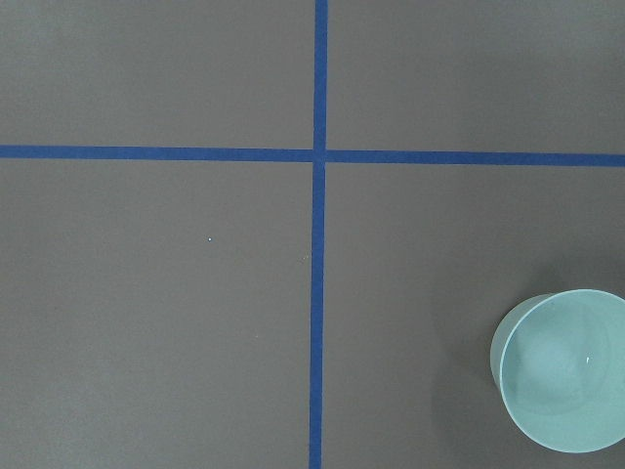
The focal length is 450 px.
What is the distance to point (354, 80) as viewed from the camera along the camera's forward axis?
1.199ft

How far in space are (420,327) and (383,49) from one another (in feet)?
0.75

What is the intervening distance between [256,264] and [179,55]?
0.585ft

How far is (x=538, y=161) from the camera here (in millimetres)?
372

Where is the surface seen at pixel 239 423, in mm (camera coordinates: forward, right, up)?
(375, -60, -155)

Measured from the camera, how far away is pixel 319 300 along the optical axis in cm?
37.2

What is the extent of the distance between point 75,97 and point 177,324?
0.656 ft

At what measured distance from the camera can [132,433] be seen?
37.4cm

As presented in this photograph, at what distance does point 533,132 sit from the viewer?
0.37m

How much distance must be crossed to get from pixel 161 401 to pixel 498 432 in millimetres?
283

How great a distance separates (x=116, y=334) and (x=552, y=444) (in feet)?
1.15

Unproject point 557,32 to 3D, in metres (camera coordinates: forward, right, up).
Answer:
(0.367, 0.199, 0.166)

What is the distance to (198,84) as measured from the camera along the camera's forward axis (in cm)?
36.3

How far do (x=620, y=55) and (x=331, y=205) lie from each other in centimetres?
26.7

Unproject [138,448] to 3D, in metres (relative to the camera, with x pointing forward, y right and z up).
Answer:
(0.374, -0.144, -0.176)

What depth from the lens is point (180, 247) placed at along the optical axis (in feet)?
1.21

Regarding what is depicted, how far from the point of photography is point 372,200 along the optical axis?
37.0cm

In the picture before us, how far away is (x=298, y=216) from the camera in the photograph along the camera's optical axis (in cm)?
36.9
